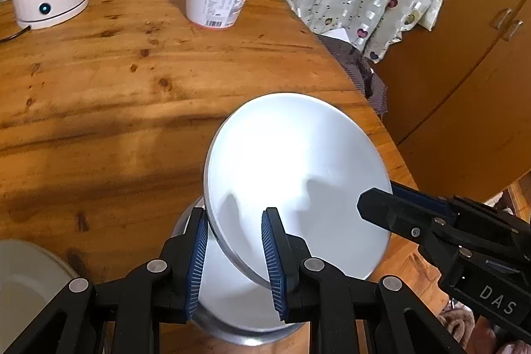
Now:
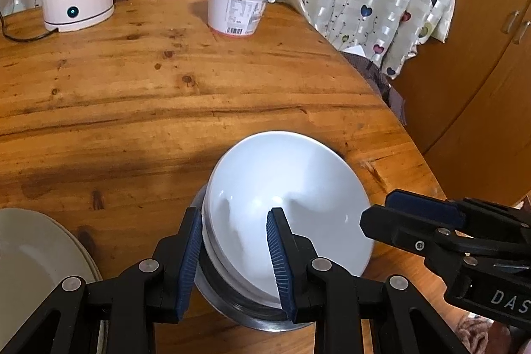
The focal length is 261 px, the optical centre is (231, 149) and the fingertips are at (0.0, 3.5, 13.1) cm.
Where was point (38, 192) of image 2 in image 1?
[24, 216]
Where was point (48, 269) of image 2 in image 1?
[44, 294]
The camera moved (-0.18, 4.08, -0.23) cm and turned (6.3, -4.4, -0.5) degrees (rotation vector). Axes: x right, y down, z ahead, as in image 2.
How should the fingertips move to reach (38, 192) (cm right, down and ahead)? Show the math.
Match in image 1: (24, 216)
Lens distortion: too large to triangulate
Depth: about 18.8 cm
Right of the camera: about -17.7 cm
Down from the camera: about 4.0 cm
Offset = (right, down, depth) - fingertips = (-17.7, 4.0, 18.8) - (0.0, 3.5, 13.1) = (-17.7, 0.5, 5.7) cm
Would closing now pinch that exact spot? no
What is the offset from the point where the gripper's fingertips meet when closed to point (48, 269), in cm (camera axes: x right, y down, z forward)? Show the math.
Match in image 1: (44, 294)
Lens distortion: too large to triangulate
Depth: about 13.1 cm
Right of the camera: about -12.4 cm
Down from the camera: about 8.2 cm
Offset = (right, down, depth) - fingertips = (-12.4, 8.2, 13.1) - (0.0, 3.5, 13.1) = (-12.4, 4.7, 0.0) cm
Would closing now pinch that exact spot? no
